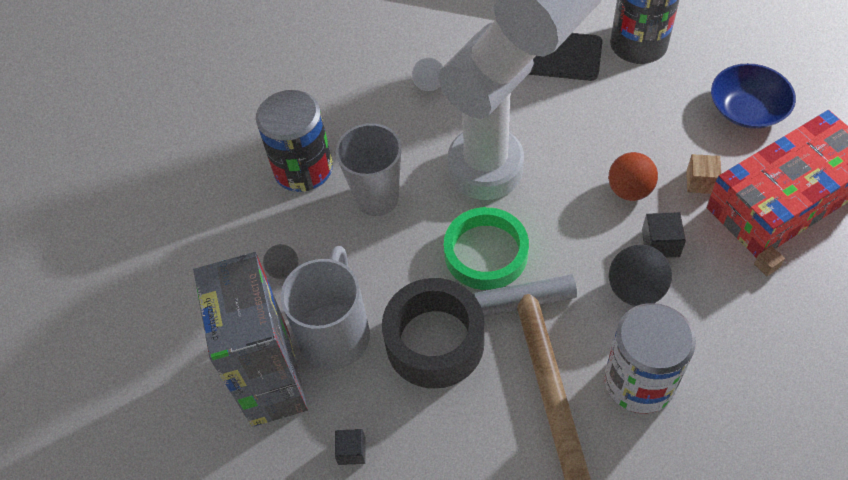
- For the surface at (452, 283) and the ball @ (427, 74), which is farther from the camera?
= ball @ (427, 74)
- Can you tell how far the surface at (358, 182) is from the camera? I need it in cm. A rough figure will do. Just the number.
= 100
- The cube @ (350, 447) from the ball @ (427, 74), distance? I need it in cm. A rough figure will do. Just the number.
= 49
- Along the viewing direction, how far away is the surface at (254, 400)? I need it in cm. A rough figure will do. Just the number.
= 89
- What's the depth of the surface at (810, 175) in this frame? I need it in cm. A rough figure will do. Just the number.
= 99
